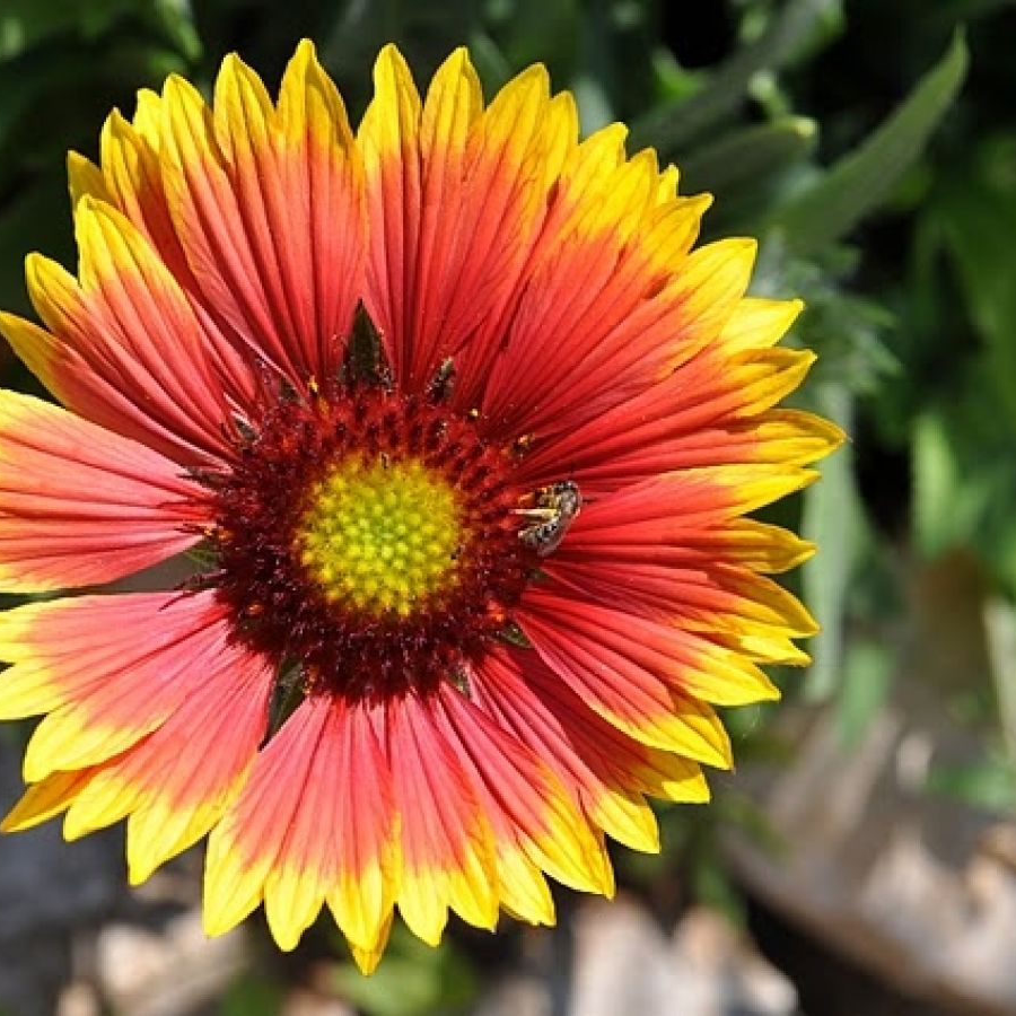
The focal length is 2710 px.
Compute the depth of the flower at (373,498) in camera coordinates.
21.6 cm.
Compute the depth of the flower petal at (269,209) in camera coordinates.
20.1 cm.
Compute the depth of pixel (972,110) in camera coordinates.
28.8 cm.
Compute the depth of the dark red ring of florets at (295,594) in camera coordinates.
21.5 cm.
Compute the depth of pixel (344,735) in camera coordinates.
21.2 cm.
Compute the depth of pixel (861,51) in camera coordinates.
27.9 cm.
